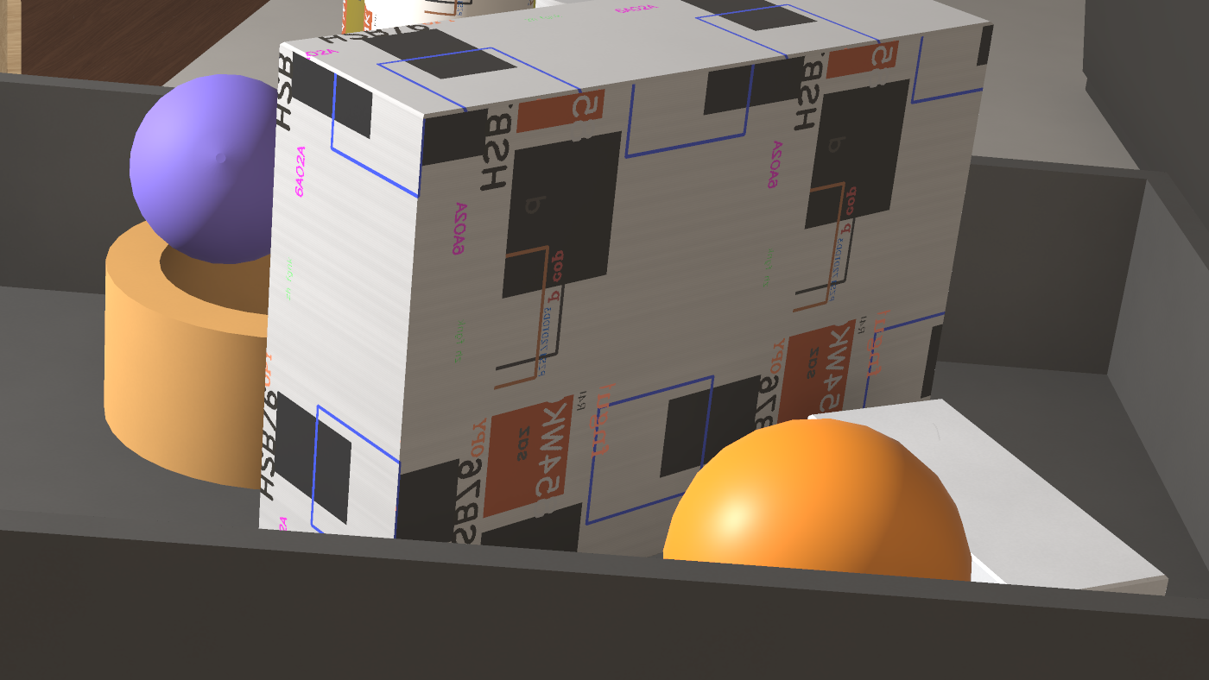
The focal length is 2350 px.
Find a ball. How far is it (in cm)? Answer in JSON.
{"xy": [209, 167], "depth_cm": 67.6}
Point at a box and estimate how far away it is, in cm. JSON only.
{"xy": [599, 255], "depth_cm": 60.2}
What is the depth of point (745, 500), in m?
0.56
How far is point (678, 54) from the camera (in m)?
0.61
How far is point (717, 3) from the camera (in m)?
0.66
